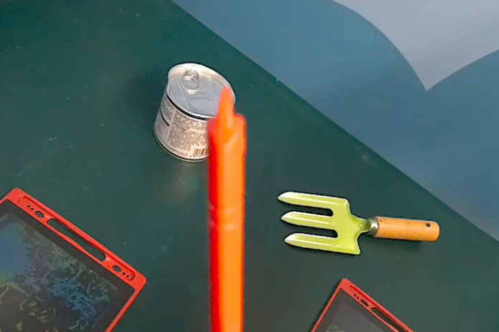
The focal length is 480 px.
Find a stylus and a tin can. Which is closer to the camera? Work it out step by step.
Stylus: pixel (227, 307), depth ~ 6.6 cm
Tin can: pixel (194, 87), depth ~ 48.4 cm
Comparison: 6.6 < 48.4
Closer to the camera: stylus
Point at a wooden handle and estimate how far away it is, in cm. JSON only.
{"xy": [408, 230], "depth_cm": 54.3}
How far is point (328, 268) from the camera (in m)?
0.50
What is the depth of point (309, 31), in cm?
62.4
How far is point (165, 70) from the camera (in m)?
0.57
